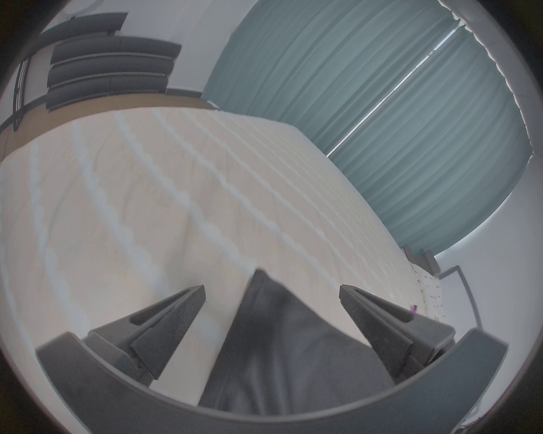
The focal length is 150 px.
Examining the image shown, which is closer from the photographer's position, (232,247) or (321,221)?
(232,247)

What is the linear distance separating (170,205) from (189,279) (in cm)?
8.3

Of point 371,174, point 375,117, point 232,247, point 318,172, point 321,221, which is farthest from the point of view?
point 371,174

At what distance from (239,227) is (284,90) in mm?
1590

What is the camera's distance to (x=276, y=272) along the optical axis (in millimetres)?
178

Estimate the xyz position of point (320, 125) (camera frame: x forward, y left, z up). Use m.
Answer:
(1.170, -0.448, 0.846)

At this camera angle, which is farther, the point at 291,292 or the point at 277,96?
the point at 277,96

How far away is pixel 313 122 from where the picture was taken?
118.7 centimetres

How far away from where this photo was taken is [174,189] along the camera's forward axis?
0.515 ft

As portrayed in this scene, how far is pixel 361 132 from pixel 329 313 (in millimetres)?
1392

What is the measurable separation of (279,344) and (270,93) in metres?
1.769

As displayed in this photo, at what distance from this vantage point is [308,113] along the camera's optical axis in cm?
116.6

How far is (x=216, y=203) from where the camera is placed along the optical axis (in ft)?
0.609

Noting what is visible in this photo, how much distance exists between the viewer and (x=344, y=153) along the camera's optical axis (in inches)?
46.18

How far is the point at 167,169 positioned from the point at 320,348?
29.4 cm

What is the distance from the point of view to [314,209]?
34.4cm

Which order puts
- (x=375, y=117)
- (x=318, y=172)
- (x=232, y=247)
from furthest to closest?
1. (x=375, y=117)
2. (x=318, y=172)
3. (x=232, y=247)

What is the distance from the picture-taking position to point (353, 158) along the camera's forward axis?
115.6cm

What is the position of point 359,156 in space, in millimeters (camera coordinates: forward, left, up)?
(1124, -789, 539)

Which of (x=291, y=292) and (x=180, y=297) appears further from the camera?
(x=291, y=292)

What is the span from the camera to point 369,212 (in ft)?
2.766

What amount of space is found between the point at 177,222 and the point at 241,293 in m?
0.099

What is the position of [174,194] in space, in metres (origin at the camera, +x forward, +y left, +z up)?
(0.153, 0.114, 0.027)
